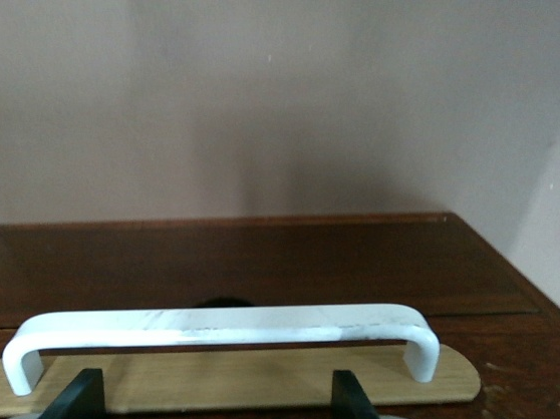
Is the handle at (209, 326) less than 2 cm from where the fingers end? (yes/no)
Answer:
No
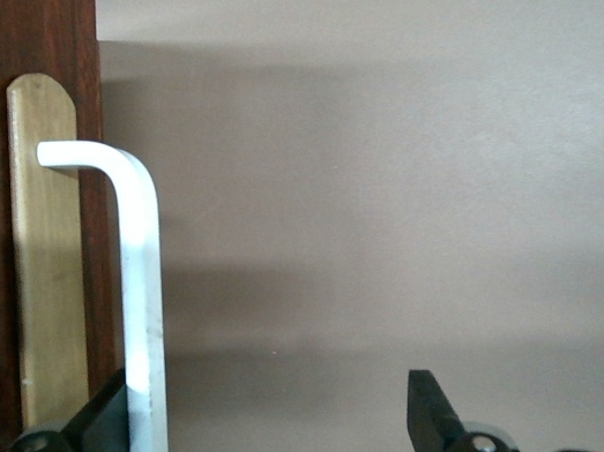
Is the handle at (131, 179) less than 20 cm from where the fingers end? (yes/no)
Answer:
Yes
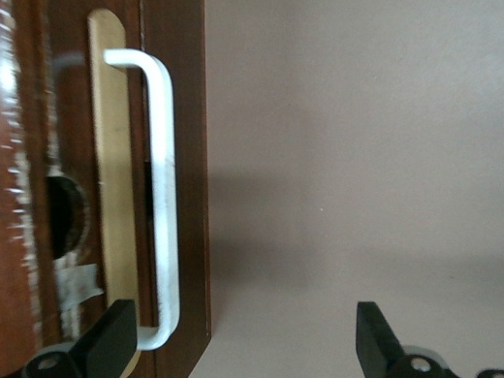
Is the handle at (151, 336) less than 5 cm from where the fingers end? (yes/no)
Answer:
No
